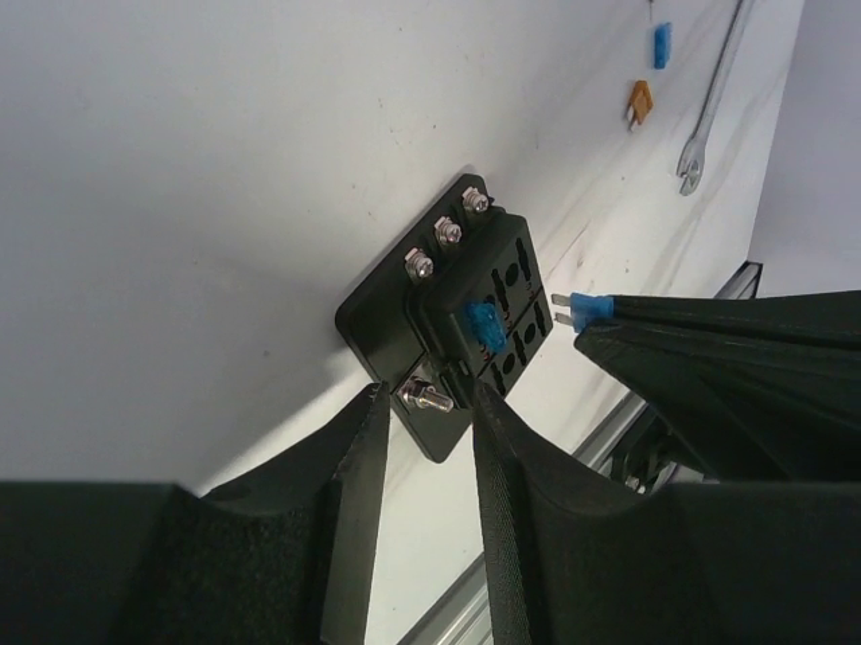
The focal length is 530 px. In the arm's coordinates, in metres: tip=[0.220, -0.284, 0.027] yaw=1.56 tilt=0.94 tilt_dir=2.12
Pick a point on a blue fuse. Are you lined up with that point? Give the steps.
Blue fuse: pixel (665, 30)
Spot straight below the gripper: (372, 371)
Offset right in the image ≈ 0.207 m
Offset up in the image ≈ 0.103 m
Image right, in the arm's axes = (cos(yaw), sin(yaw)) = (cos(1.56), sin(1.56)) = (0.011, 1.000)
Image up, in the arm's axes = (-sin(yaw), cos(yaw)) = (-1.000, 0.011)
Move = offset right × image right + offset up × image up = 0.207 × (0.011, 1.000) + 0.103 × (-1.000, 0.011) = (-0.101, 0.208) m
New position = tip + move = (0.220, -0.284) + (-0.101, 0.208) = (0.119, -0.076) m
Length of the move = √((-0.101)² + 0.208²) = 0.231 m
Lined up (within 0.02 m)? 0.231 ≥ 0.02, so no
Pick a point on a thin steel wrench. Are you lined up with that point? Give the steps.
Thin steel wrench: pixel (692, 161)
Spot straight below the gripper: (372, 371)
Offset right in the image ≈ 0.284 m
Offset up in the image ≈ 0.032 m
Image right, in the arm's axes = (cos(yaw), sin(yaw)) = (cos(1.56), sin(1.56)) = (0.011, 1.000)
Image up, in the arm's axes = (-sin(yaw), cos(yaw)) = (-1.000, 0.011)
Move = offset right × image right + offset up × image up = 0.284 × (0.011, 1.000) + 0.032 × (-1.000, 0.011) = (-0.029, 0.284) m
New position = tip + move = (0.220, -0.284) + (-0.029, 0.284) = (0.191, 0.000) m
Length of the move = √((-0.029)² + 0.284²) = 0.285 m
Lined up (within 0.02 m)? 0.285 ≥ 0.02, so no
